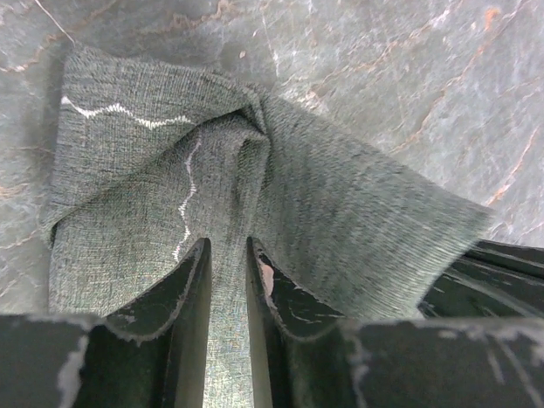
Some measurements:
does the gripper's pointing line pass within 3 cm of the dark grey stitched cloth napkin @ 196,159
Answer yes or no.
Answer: Yes.
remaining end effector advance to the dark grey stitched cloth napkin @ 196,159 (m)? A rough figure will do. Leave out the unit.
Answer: 0.03
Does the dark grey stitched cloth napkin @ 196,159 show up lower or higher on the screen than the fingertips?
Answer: Higher.
